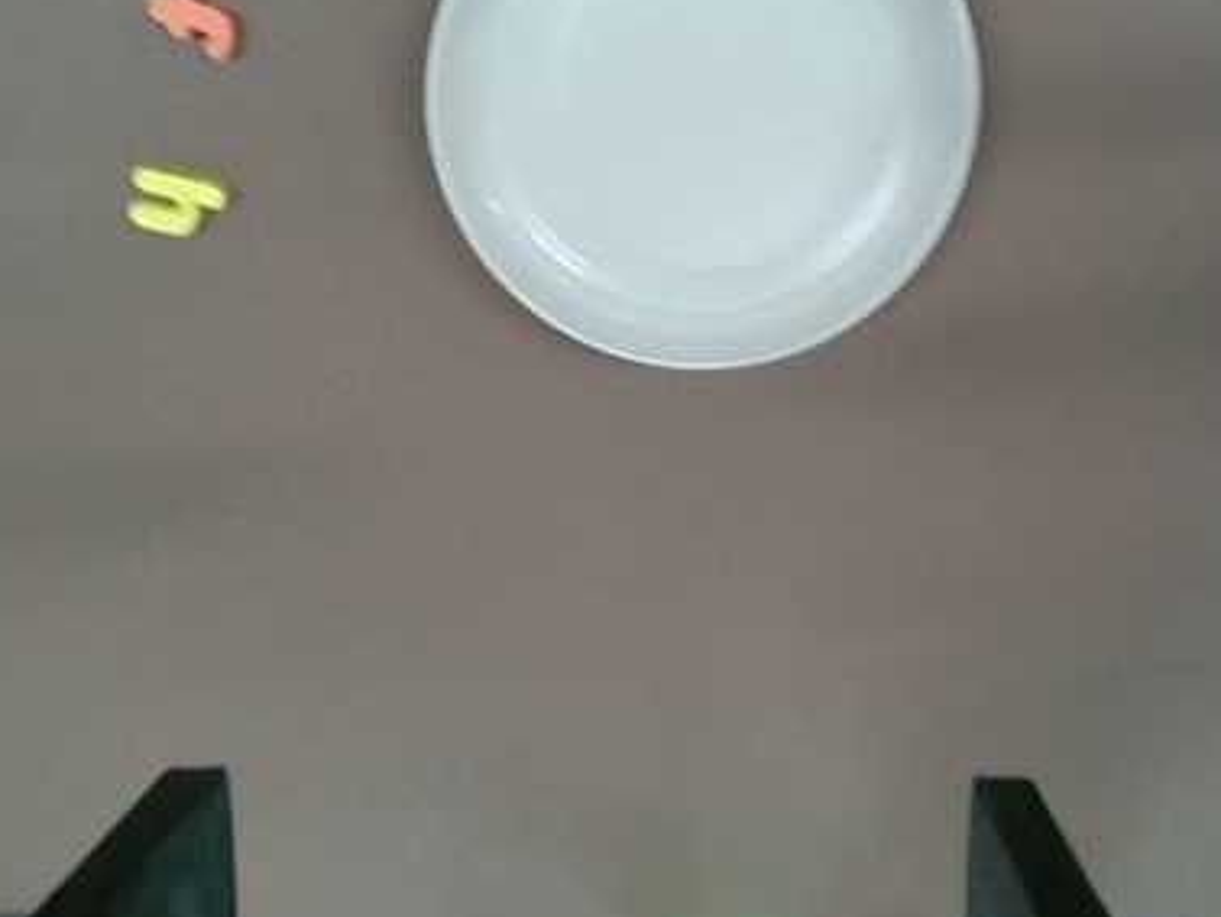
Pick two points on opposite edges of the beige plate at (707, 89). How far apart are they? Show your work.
Actual size ≈ 19.9 cm
Opposite edges: (425, 95), (979, 95)
Size in the image = 979 − 425 = 554 px
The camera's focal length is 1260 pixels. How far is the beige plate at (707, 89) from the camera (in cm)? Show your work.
Distance = focal length × actual size ÷ size in the image = 1260 × 19.9 ÷ 554 = 45.3 cm
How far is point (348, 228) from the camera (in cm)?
49.1
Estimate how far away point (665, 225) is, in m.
0.490
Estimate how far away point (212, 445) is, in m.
0.525
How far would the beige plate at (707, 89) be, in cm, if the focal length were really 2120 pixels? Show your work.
Distance = focal length × actual size ÷ size in the image = 2120 × 19.9 ÷ 554 = 76.2 cm
